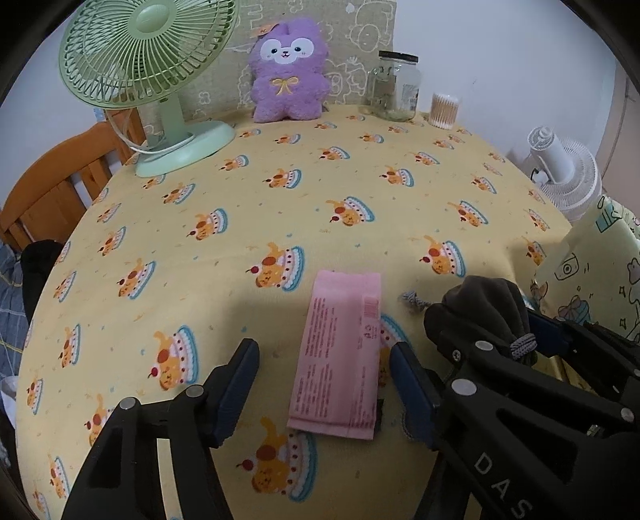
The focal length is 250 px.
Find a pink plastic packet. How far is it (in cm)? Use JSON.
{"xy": [334, 394], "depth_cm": 10.3}
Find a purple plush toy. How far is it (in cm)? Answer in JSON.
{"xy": [294, 69], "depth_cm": 28.8}
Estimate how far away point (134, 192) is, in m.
0.237
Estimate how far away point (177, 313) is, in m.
0.136
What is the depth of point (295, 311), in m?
0.139
